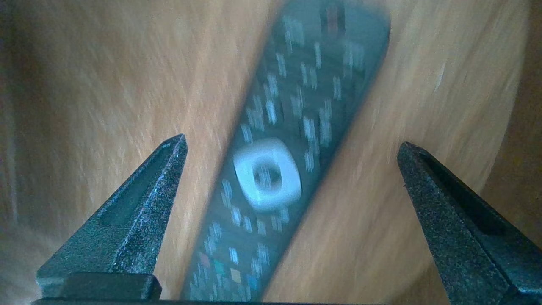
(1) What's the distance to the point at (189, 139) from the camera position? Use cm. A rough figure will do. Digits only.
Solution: 16
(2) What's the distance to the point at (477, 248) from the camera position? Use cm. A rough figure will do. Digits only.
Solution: 7
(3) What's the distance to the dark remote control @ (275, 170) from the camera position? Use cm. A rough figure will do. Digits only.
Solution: 13
